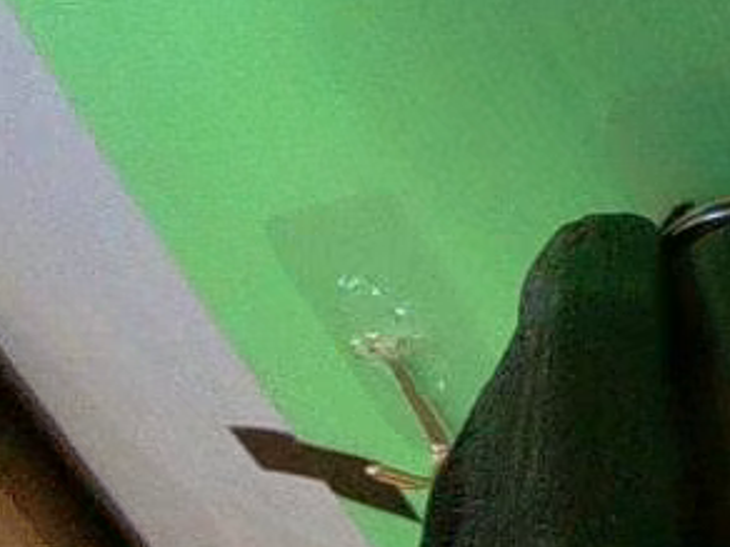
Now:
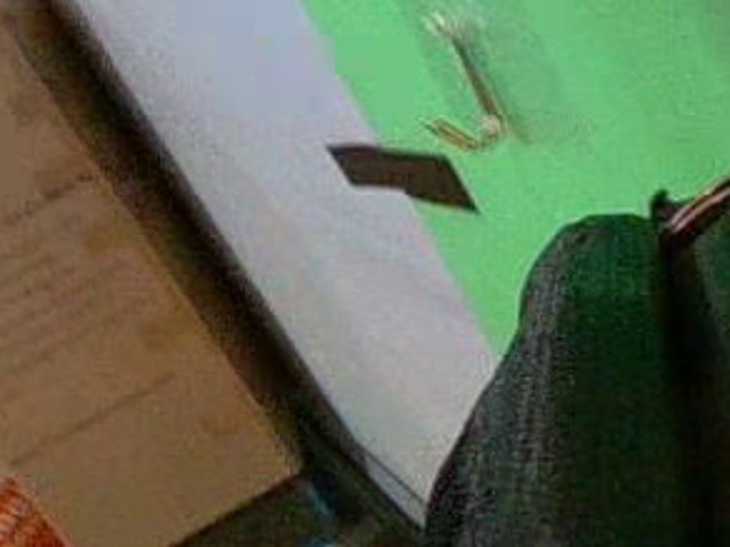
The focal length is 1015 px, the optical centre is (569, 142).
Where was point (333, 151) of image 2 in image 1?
[238, 432]
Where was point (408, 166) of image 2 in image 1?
[332, 462]
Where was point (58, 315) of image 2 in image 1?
out of view
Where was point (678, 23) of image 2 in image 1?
hidden
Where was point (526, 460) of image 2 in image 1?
on the gripper
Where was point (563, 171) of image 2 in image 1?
hidden
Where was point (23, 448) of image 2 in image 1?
out of view
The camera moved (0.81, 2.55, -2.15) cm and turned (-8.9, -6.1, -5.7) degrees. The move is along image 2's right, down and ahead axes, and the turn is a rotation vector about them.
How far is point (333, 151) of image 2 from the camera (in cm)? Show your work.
Match in image 1: (238, 432)
Lens distortion: small
With the camera's turn undone = (238, 432) rotated by (8.9, 6.1, 5.7) degrees = (344, 235)
Parallax in y = 235 - 151 = 84 px
Pixels from centre = 235 - 142 = 93 px
Depth = (focal length * move down - pixels from centre * move ahead) / parallax = (1015 * 2.55 - 93 * (-2.15)) / 84 = (2588.25 - (-199.95)) / 84 = 2788.2 / 84 = 33.2 cm
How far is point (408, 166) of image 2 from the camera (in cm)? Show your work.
Match in image 1: (332, 462)
Lens distortion: small
With the camera's turn undone = (332, 462) rotated by (8.9, 6.1, 5.7) degrees = (428, 273)
Parallax in y = 273 - 166 = 107 px
Pixels from centre = 273 - 142 = 131 px
Depth = (focal length * move down - pixels from centre * move ahead) / parallax = (1015 * 2.55 - 131 * (-2.15)) / 107 = (2588.25 - (-281.65)) / 107 = 2869.9 / 107 = 26.8 cm
